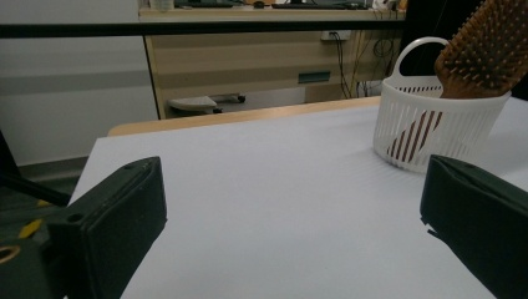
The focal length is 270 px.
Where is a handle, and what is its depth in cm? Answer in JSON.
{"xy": [427, 40], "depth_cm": 32.8}
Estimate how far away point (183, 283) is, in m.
0.195
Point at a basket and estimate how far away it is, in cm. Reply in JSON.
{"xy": [427, 125], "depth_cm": 29.0}
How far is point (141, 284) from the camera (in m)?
0.193
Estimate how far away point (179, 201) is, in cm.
27.3
